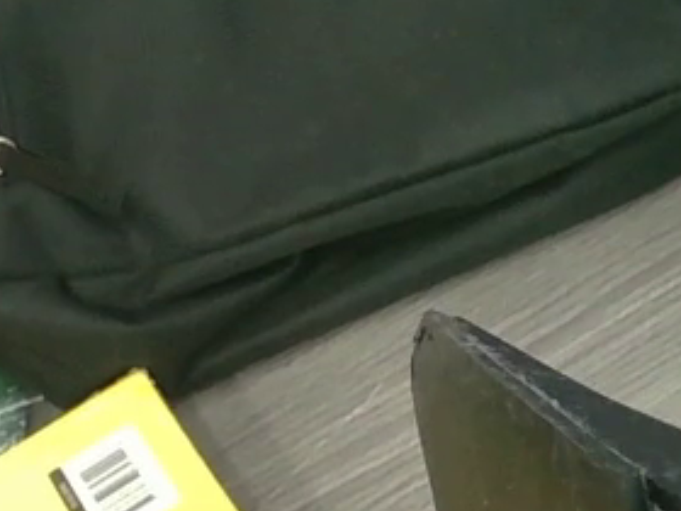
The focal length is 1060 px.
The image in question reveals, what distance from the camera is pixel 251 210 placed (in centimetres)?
35.9

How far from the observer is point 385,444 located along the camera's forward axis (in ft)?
1.248

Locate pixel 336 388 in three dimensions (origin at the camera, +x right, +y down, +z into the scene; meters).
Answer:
(-0.003, 0.048, 0.393)

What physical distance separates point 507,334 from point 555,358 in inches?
0.71

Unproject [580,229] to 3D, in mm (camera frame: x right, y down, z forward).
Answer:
(85, -10, 411)

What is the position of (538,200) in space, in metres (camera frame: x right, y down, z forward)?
(0.066, -0.019, 0.386)

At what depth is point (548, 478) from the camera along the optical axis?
11.0 centimetres

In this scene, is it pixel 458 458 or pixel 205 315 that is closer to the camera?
pixel 458 458

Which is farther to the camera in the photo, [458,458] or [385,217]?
[385,217]

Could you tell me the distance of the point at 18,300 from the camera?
342mm

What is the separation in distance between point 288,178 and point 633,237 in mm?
131

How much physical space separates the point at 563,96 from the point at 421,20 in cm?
5.6

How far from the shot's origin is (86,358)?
35.3 cm

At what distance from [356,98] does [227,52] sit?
0.165 ft

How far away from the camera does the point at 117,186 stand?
363 millimetres

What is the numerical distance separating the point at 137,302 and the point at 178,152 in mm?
55

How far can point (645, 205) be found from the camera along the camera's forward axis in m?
0.411

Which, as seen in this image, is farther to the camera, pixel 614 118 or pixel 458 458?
pixel 614 118

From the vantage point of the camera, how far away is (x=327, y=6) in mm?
388

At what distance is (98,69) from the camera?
372 millimetres

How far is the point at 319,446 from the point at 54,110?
0.153 meters
